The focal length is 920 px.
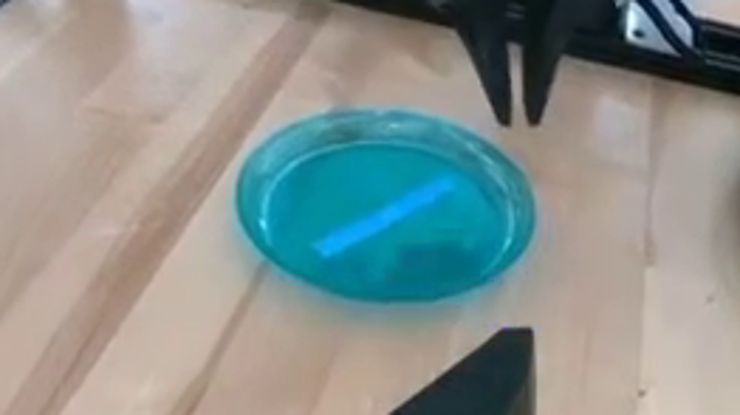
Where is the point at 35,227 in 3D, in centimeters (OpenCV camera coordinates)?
(-15.4, 1.0, 47.7)

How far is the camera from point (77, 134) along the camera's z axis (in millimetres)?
536

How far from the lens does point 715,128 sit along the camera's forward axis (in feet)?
1.938

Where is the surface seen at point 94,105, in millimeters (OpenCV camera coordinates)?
(-150, -57, 559)

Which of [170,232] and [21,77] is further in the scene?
[21,77]

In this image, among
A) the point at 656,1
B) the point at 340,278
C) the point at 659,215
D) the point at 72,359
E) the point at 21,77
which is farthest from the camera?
the point at 656,1

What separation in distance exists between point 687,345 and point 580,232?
0.303ft

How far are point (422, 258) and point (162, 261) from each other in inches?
4.85

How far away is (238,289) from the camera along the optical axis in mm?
451

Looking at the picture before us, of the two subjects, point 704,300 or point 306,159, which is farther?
point 306,159

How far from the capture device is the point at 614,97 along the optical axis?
0.610m

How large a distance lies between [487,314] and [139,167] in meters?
0.204

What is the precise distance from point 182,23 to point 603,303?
343mm

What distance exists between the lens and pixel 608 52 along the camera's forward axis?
2.107 ft

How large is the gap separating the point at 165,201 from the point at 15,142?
0.301 feet

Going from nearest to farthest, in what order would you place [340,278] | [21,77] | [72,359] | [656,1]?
1. [72,359]
2. [340,278]
3. [21,77]
4. [656,1]

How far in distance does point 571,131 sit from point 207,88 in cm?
22.4

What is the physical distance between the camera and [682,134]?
1.910ft

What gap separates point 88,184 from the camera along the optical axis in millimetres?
504

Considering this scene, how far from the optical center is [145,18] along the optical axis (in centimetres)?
63.9

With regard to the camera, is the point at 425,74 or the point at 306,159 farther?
the point at 425,74

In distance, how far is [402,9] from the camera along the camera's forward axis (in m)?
0.666

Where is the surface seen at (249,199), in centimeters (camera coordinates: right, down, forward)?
(-5.8, -0.4, 49.4)
